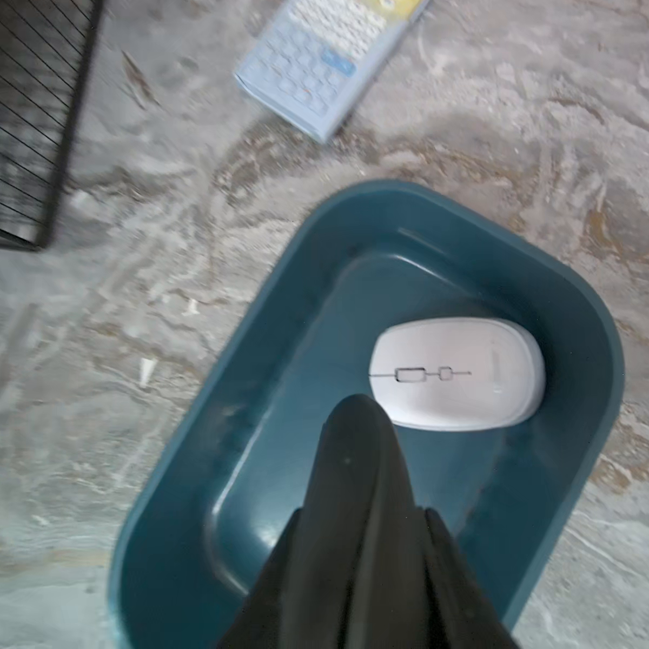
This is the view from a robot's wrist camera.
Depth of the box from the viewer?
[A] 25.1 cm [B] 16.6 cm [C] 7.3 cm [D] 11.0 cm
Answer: B
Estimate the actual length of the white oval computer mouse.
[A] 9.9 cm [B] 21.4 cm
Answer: A
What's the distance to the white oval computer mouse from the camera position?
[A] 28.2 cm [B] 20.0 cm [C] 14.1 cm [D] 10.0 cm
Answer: B
